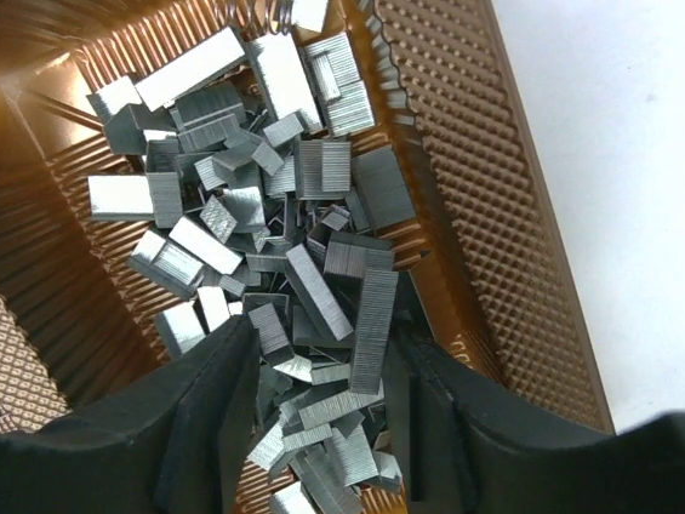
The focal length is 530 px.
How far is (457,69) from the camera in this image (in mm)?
101

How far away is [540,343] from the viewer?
0.388 feet

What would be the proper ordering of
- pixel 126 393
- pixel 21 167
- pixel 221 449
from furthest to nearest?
1. pixel 21 167
2. pixel 221 449
3. pixel 126 393

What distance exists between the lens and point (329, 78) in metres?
0.14

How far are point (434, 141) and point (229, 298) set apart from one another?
0.260 ft

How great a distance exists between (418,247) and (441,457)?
0.243ft

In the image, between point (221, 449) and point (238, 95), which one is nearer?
point (221, 449)

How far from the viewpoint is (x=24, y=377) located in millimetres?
119

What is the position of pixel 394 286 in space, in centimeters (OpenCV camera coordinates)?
(1.4, 0.8, 13.9)

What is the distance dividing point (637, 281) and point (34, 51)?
0.18m

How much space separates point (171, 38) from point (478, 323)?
0.11m

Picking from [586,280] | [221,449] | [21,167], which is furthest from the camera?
[586,280]

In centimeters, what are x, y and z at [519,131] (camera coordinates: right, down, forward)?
(3.5, -2.5, 10.4)

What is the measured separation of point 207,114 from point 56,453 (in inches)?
4.17

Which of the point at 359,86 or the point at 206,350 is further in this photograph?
the point at 359,86

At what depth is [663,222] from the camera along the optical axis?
0.16m

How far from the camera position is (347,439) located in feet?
0.54

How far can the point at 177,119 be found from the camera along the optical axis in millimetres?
134

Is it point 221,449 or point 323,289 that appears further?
point 323,289

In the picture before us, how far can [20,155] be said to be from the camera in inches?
5.32

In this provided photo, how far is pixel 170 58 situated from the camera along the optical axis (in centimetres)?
13.8

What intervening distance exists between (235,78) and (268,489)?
13.3 centimetres

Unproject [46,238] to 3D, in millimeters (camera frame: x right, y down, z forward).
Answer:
(-77, -5, 134)
